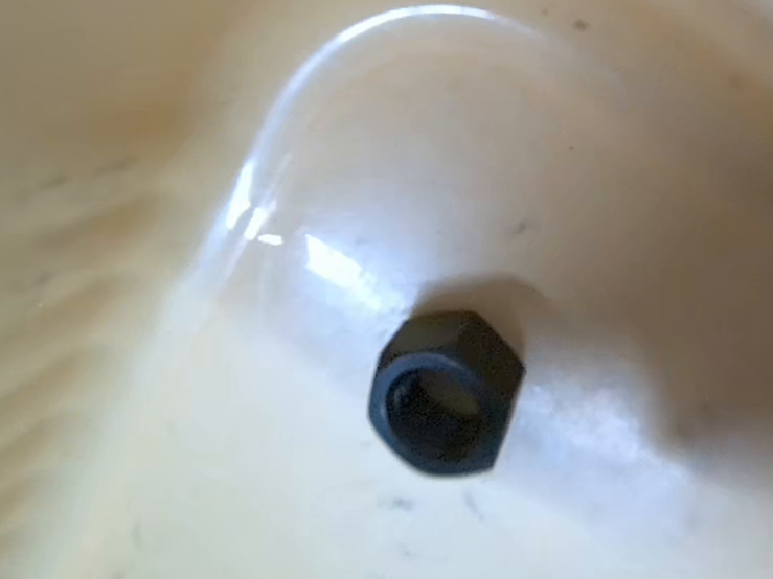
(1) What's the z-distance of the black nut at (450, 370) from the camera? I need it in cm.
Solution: Approx. 9.7 centimeters.
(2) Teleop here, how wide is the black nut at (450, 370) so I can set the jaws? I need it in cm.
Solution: Approx. 2.0 centimeters.
